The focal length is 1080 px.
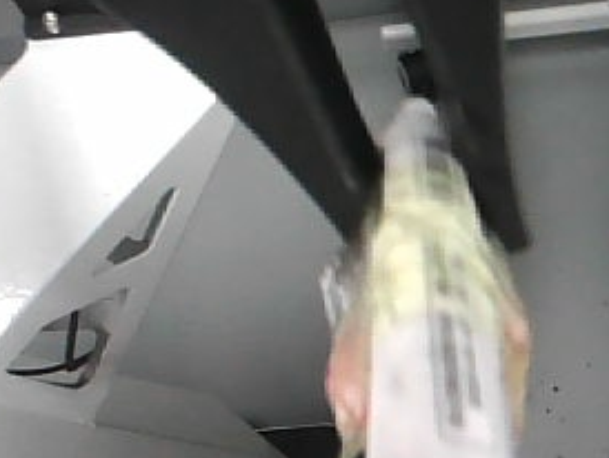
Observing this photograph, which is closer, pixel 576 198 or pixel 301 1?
pixel 301 1

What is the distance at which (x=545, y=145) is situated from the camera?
126.5cm

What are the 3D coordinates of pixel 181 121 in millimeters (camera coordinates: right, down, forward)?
(-54, -48, 492)

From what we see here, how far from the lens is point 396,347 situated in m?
0.116

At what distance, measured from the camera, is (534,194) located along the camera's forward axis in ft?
4.073

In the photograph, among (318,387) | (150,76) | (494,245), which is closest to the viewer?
(494,245)

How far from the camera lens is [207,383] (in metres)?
1.238

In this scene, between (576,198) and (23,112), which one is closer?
(23,112)

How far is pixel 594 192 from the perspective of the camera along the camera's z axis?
4.011 ft

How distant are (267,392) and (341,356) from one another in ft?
3.574

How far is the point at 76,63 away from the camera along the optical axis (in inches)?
19.95

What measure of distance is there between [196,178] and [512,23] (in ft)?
2.670

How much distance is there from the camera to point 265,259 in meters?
1.297

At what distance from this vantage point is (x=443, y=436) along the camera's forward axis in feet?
0.330

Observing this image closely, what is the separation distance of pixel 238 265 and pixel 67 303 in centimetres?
75.5

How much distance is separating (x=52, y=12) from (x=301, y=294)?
2.569 feet

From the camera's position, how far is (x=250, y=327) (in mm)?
1259

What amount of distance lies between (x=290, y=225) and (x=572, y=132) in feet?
1.163

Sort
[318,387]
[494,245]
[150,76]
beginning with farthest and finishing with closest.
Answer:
[318,387] → [150,76] → [494,245]

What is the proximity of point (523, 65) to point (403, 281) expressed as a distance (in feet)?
4.067

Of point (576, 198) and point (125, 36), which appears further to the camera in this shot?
point (576, 198)

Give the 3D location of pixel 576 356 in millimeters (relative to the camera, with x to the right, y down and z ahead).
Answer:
(291, 137, 1140)

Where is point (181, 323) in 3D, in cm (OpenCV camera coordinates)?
(-14.0, 10.9, 128.0)
